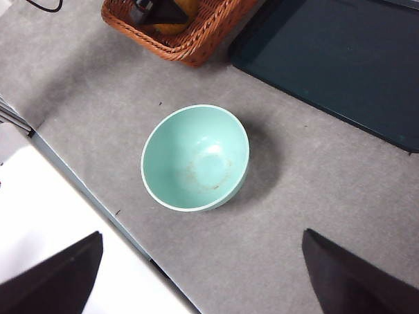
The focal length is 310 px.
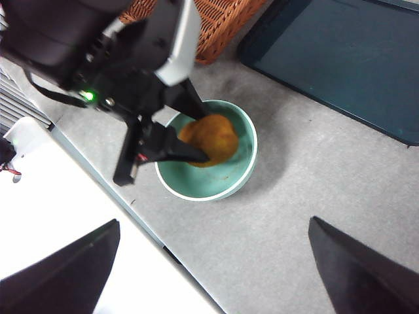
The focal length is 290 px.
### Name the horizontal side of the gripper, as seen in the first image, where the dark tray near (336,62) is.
right

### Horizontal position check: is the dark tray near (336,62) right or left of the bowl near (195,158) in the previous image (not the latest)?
right

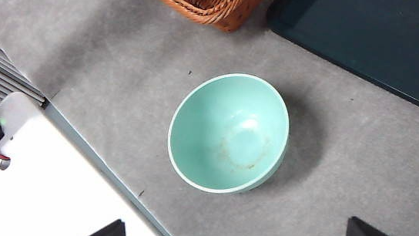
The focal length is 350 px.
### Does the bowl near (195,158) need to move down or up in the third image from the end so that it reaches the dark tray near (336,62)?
up

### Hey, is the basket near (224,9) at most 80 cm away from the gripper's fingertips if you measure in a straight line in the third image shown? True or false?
true

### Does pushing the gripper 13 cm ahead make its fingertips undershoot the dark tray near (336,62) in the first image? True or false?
true

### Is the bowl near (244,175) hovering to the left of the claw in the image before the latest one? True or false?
false

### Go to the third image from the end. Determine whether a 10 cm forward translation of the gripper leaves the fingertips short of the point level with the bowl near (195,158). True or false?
true

